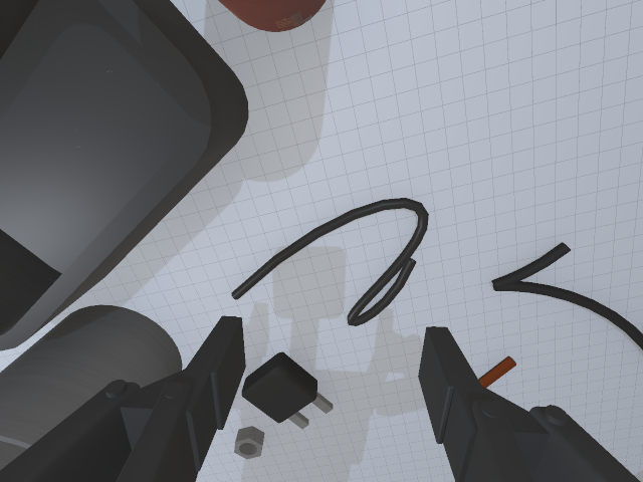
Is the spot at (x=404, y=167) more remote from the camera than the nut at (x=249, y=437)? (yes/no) no
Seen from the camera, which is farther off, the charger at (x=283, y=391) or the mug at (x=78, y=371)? the charger
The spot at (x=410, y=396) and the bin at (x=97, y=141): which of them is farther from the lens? the spot at (x=410, y=396)
